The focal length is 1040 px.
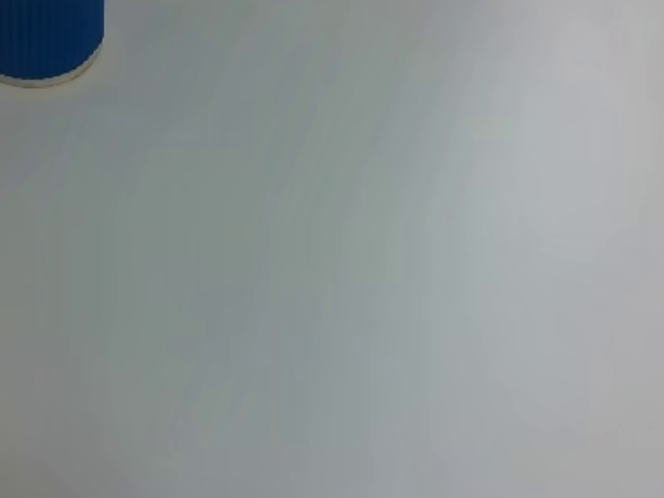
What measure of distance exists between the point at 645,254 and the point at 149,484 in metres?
0.223

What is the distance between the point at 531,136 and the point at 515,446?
15.0cm

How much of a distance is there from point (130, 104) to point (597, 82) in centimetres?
21.6

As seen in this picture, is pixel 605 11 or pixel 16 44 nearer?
pixel 16 44

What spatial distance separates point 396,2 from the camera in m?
0.512

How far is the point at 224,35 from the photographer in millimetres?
487

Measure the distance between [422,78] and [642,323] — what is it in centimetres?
14.7

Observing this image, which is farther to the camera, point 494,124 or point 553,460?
point 494,124

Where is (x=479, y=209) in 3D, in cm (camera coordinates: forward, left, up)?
(44.8, -6.2, 1.7)

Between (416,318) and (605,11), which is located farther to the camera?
(605,11)

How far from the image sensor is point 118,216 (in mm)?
425

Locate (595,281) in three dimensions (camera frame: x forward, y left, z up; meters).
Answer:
(0.434, -0.106, -0.013)

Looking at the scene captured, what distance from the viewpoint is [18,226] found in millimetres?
416

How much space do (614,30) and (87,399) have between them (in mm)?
309

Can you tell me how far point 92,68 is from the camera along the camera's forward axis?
0.466m

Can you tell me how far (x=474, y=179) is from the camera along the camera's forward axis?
45.7cm

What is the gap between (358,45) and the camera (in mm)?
493

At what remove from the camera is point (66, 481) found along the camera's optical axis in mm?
362

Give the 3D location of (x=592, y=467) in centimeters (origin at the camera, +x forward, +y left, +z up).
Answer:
(38.9, -9.2, -7.8)

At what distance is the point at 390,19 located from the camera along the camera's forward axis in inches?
19.86

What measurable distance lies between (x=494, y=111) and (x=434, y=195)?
0.058 metres
